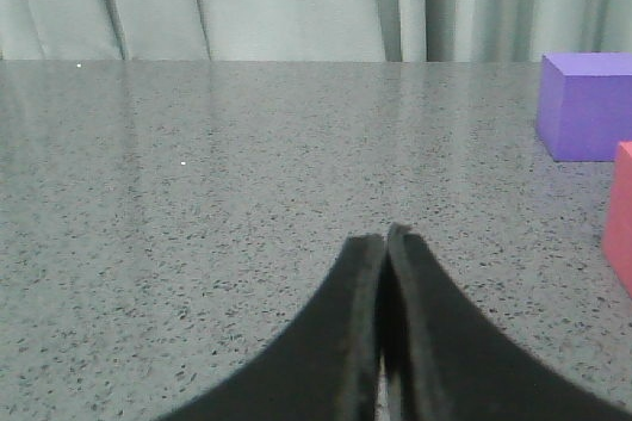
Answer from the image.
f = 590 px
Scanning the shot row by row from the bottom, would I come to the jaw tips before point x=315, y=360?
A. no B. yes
A.
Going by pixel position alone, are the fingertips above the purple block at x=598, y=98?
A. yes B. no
B.
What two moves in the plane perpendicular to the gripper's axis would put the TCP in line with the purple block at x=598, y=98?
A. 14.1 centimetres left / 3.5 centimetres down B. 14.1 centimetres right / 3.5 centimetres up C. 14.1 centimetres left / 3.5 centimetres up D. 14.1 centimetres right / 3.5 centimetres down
D.
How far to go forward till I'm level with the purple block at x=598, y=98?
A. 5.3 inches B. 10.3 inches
B.
